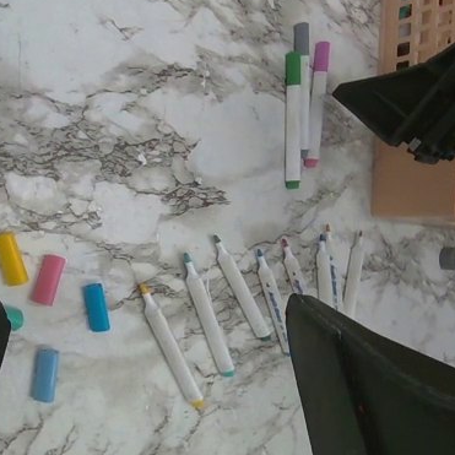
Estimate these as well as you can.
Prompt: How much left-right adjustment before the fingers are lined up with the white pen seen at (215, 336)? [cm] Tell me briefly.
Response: Approximately 4.5 cm right.

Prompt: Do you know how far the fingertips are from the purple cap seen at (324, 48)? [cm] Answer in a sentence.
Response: Distance is 40.3 cm.

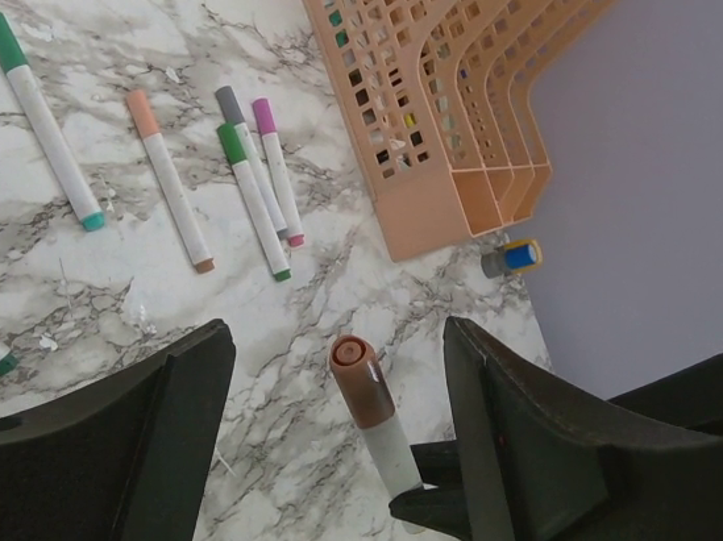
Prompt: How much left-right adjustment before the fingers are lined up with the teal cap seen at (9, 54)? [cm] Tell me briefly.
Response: Approximately 17.9 cm left.

